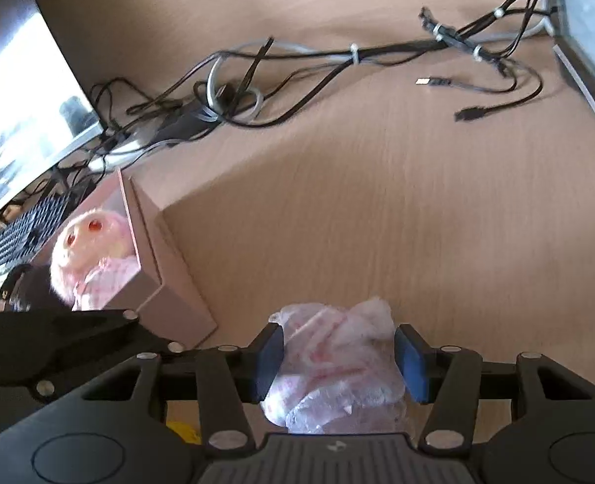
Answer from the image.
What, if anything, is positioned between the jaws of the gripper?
A crumpled, translucent pink-and-white item resembling a plastic wrapper is between the jaws.

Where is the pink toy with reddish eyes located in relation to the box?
The pink toy is inside the open pink box.

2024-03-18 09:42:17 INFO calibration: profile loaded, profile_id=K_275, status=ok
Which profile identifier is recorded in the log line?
The recorded profile identifier is K_275.

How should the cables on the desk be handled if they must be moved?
They should be lifted gently and without pulling, so that the connectors are not strained and the tangles are not tightened.

Tell me how far into the scene the pink doll at column 101, row 250 sits, measured from the camera. Use cm.
26 centimeters

From where the camera is, is the crumpled pink-and-white plastic wrapper at column 339, row 365 the more distant one compared to the surface at column 345, row 147? Write 1 for yes and 0 for no.
0

State how much farther from the camera the wooden desk at column 380, row 188 is than the surface at column 524, row 171. Use cm.
5 centimeters

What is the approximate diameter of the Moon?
About 3,475 kilometres

